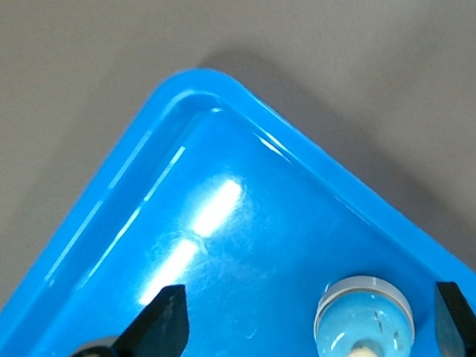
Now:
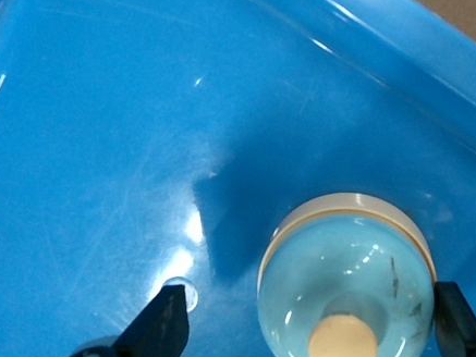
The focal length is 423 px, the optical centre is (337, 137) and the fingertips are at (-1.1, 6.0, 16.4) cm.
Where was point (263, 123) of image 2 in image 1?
[314, 242]
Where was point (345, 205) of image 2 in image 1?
[366, 285]
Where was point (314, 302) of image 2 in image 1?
[348, 340]
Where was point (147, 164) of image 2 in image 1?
[245, 257]
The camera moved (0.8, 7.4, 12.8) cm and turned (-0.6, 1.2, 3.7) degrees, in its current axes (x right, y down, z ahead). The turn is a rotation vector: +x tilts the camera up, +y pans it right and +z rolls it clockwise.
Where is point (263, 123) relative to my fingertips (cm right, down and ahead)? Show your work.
Same point in image 1: (314, 242)
Lens distortion: small
Without the rotation = (314, 242) rotated by (0.6, -1.2, -3.7) degrees = (312, 239)
Disparity in y = 239 − 123 = 116 px
Pixels from centre = 239 − 137 = 102 px
Depth = (focal length × move down − pixels from centre × move ahead) ÷ disparity = (423 × 7.4 − 102 × 12.8) ÷ 116 = (3130.2 − 1305.6) ÷ 116 = 1824.6 ÷ 116 = 15.7 cm
Right of the camera = (x − centre x) × depth ÷ focal length = (263 − 337) × 15.7 ÷ 423 = -2.7 cm
Down from the camera = (y − centre y) × depth ÷ focal length = (123 − 137) × 15.7 ÷ 423 = -0.5 cm
From the fingertips = (right, down, depth) − fingertips = (-2.7, -0.5, 15.7) − (-1.1, 6.0, 16.4) = (-1.6, -6.5, -0.7) cm
Between the fingers? no
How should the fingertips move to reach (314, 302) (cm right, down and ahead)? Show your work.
Same point in image 1: (348, 340)
Lens distortion: too large to triangulate
Estimated depth ≈ 12.7 cm
Right of the camera = (x − centre x) × depth ÷ focal length = (314 − 337) × 12.7 ÷ 423 = -0.7 cm
Down from the camera = (y − centre y) × depth ÷ focal length = (302 − 137) × 12.7 ÷ 423 = 5.0 cm
From the fingertips = (right, down, depth) − fingertips = (-0.7, 5.0, 12.7) − (-1.1, 6.0, 16.4) = (0.4, -1.0, -3.7) cm
Between the fingers? maybe
